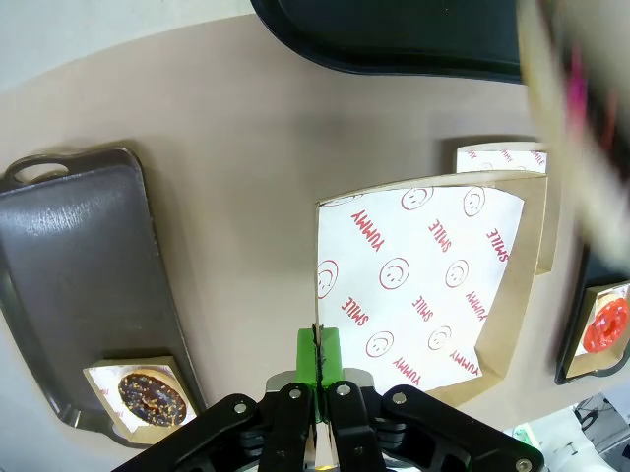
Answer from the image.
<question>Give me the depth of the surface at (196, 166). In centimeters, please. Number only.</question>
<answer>32</answer>
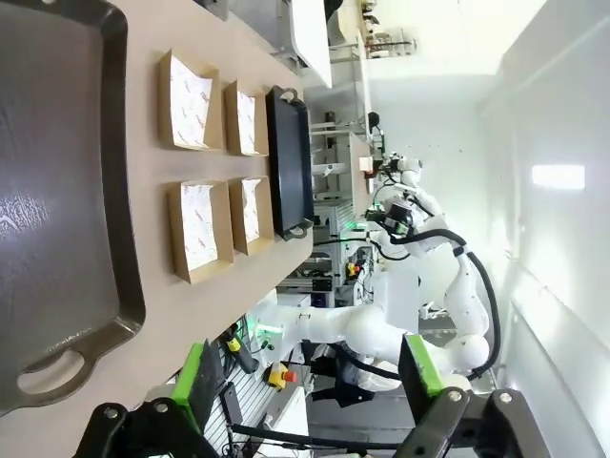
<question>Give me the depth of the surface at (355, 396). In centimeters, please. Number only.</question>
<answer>314</answer>
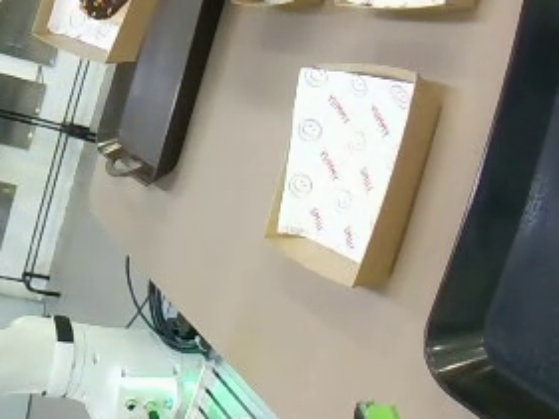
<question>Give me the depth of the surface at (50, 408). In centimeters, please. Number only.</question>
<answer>391</answer>
